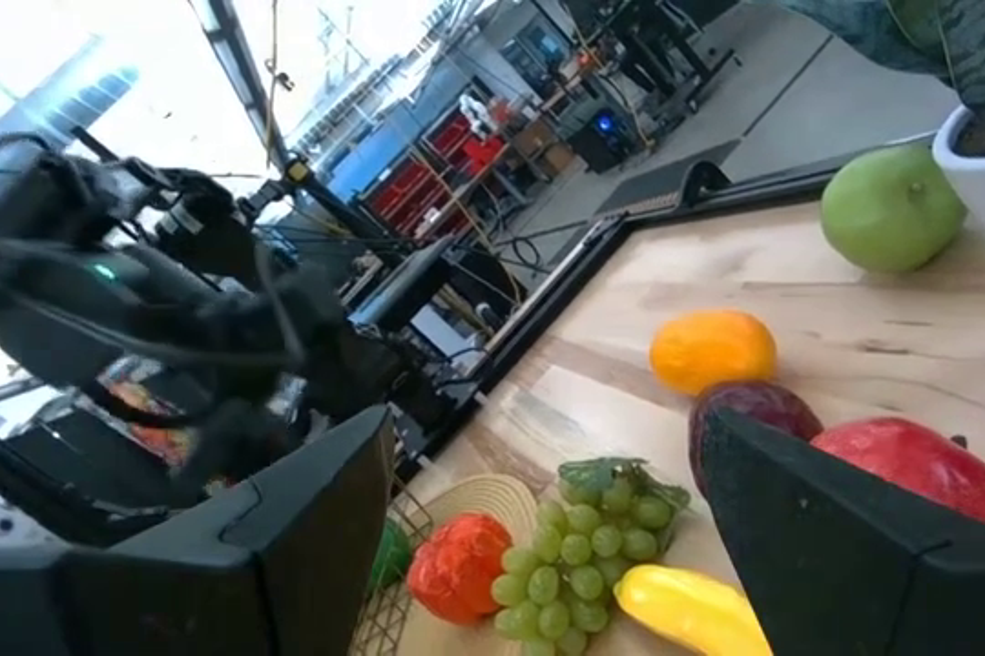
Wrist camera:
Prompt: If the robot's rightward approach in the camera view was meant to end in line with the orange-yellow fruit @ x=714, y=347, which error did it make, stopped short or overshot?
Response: stopped short

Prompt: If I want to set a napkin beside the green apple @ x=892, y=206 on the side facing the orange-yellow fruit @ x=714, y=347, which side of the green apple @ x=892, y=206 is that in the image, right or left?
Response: left

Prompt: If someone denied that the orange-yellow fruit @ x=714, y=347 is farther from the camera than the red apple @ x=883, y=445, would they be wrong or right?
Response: wrong

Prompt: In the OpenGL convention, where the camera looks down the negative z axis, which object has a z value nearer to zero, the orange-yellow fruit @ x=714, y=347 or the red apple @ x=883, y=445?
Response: the red apple

